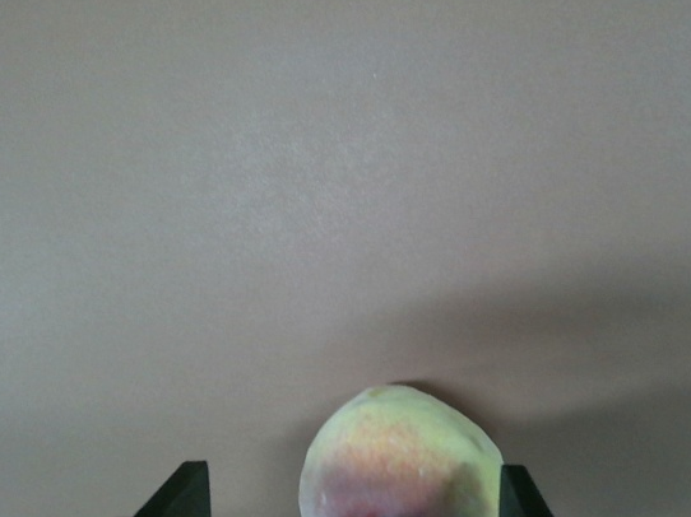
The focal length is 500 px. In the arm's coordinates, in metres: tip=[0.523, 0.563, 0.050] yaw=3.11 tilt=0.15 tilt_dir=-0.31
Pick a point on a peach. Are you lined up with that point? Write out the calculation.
Peach: at (400, 492)
Spot straight below the gripper: (358, 475)
Offset right in the image ≈ 0.014 m
Offset up in the image ≈ -0.003 m
Image right, in the arm's axes = (cos(yaw), sin(yaw)) = (cos(3.11), sin(3.11)) = (-1.000, 0.032)
Image up, in the arm's axes = (-sin(yaw), cos(yaw)) = (-0.032, -1.000)
Move = offset right × image right + offset up × image up = 0.014 × (-1.000, 0.032) + (-0.003) × (-0.032, -1.000) = (-0.014, 0.003) m
Target = tip + move = (0.523, 0.563) + (-0.014, 0.003) = (0.509, 0.566) m
Length of the move = √((-0.014)² + 0.003²) = 0.014 m
Lined up (within 0.02 m)? 0.014 < 0.02, so yes
